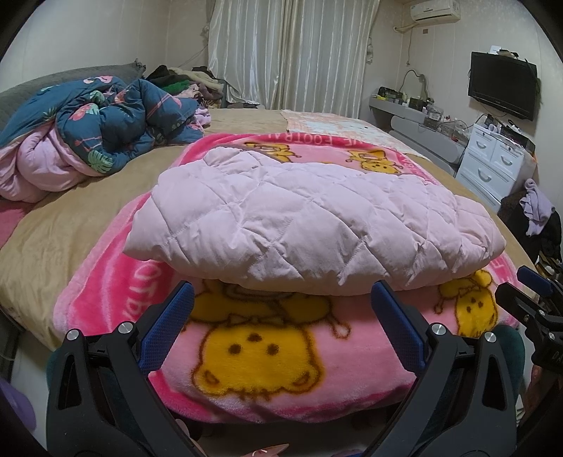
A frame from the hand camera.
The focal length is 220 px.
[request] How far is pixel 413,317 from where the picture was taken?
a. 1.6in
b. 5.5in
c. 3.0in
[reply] c. 3.0in
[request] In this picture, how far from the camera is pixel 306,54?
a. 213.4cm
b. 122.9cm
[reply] a. 213.4cm
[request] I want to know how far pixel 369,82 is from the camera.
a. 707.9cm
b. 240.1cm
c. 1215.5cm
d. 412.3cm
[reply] b. 240.1cm
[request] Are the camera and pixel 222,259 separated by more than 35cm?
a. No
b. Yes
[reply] a. No
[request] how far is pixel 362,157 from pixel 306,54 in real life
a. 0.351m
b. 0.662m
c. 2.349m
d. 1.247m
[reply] c. 2.349m
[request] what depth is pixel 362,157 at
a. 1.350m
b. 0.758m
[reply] b. 0.758m
